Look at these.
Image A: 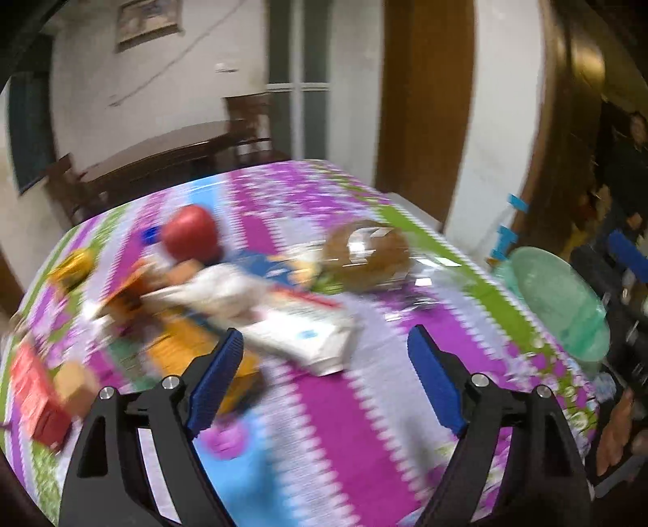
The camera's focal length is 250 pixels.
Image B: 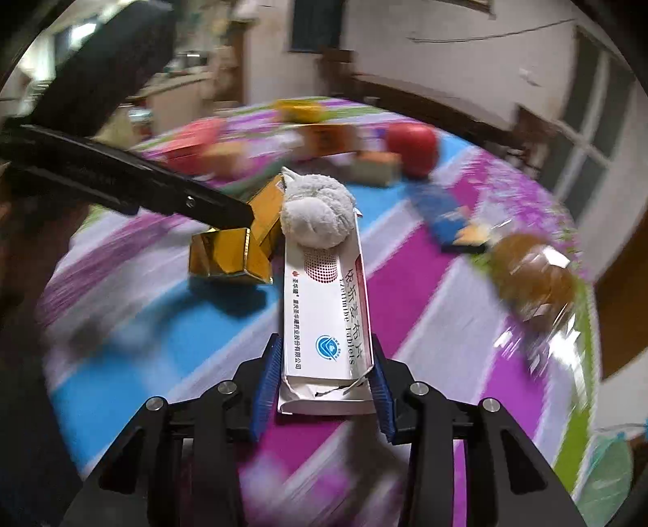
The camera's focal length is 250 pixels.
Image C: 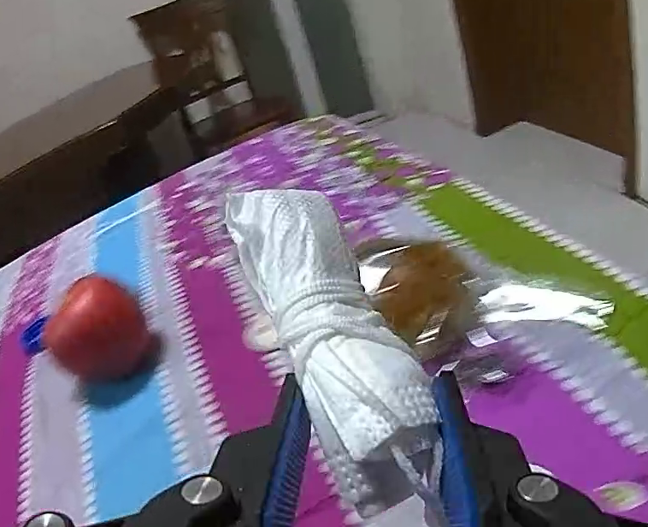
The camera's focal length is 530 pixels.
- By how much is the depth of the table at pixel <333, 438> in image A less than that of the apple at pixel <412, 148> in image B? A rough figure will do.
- 4 in
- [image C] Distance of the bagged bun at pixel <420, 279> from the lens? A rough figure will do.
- approximately 11 in
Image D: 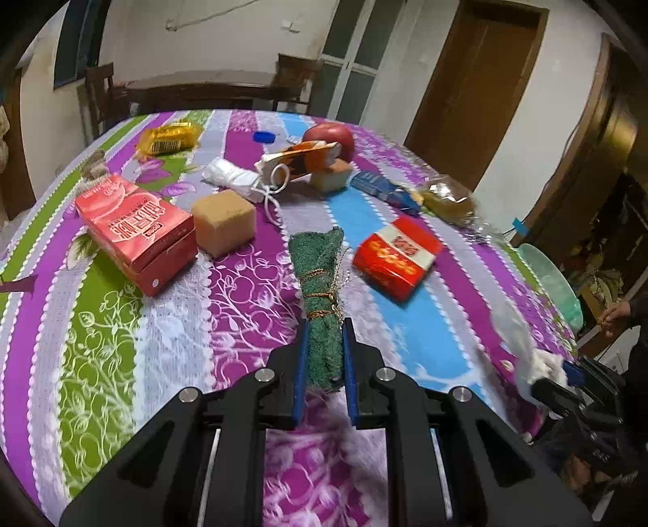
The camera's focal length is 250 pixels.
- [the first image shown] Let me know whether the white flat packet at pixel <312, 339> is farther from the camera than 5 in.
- yep
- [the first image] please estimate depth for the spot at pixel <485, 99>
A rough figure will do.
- approximately 36 in
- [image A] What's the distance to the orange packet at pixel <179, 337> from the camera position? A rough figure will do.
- approximately 7 in
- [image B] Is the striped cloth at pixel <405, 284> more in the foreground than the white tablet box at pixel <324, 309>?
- nope
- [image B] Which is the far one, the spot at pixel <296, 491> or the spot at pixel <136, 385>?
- the spot at pixel <136, 385>
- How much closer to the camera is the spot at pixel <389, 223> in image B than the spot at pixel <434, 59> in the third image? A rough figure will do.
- 81 in
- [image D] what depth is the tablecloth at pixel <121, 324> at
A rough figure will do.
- approximately 5 in
